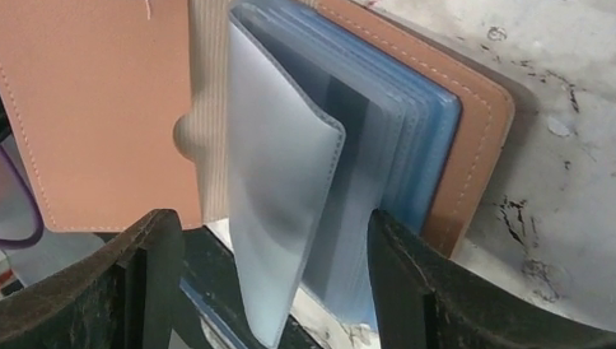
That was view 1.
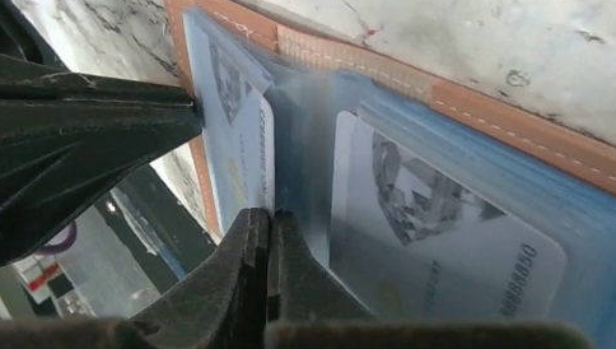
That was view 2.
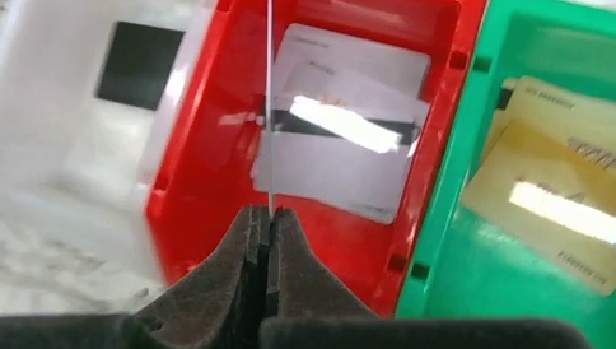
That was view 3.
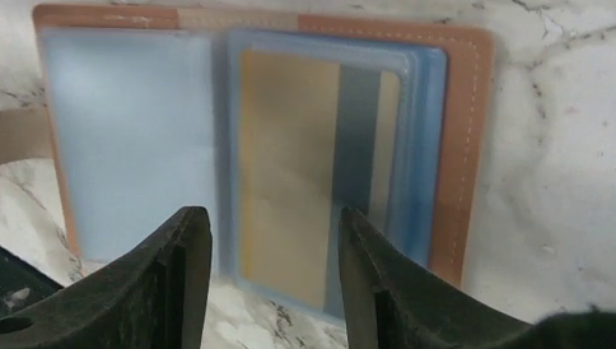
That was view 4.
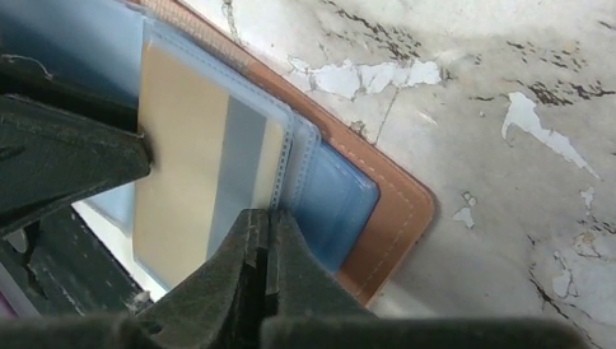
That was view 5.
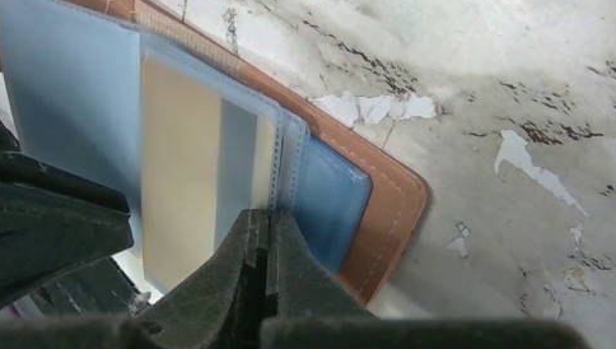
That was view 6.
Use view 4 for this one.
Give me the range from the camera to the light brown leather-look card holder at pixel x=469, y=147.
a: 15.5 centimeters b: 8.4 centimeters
a
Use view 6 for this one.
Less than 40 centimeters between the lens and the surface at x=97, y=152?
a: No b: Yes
b
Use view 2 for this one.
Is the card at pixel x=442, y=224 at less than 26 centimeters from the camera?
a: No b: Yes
b
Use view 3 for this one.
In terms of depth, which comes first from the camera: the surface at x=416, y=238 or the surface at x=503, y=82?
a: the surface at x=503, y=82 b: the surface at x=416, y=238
b
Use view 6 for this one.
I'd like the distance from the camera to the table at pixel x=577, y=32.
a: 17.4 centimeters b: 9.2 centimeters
b
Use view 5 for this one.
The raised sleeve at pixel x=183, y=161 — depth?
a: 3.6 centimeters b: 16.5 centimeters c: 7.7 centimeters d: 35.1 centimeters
b
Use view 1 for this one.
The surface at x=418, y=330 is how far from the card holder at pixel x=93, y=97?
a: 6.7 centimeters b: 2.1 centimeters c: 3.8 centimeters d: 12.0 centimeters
d
